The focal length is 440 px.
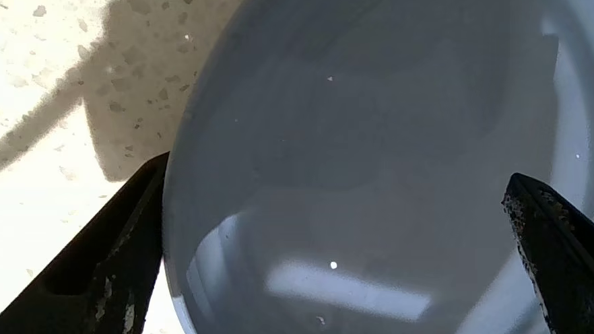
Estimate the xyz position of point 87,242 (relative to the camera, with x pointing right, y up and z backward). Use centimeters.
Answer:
(-4.1, -1.5, -8.6)

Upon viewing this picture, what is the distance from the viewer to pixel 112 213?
9.3 cm

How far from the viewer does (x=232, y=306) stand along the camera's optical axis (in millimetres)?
126

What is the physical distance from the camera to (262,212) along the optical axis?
0.411 feet

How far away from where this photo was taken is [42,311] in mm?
71

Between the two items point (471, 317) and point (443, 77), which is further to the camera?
point (471, 317)

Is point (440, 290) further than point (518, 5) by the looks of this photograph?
Yes

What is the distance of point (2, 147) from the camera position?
4.61 inches

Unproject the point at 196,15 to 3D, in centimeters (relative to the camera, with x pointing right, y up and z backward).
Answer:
(-2.5, 3.8, -11.3)

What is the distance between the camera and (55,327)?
69mm

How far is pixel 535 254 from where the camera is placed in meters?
0.10

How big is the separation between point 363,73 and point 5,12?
88mm

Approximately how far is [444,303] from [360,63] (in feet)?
0.33

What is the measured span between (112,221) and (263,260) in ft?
0.17

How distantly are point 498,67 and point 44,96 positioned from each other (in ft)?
0.42

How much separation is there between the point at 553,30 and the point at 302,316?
0.12 metres

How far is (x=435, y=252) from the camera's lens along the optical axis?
0.513ft

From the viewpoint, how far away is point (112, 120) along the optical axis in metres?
0.12

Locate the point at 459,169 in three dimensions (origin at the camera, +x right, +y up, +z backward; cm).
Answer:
(5.4, -0.1, -14.5)

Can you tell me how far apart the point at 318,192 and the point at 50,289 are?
77 mm

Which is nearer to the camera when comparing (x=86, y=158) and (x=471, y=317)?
(x=86, y=158)
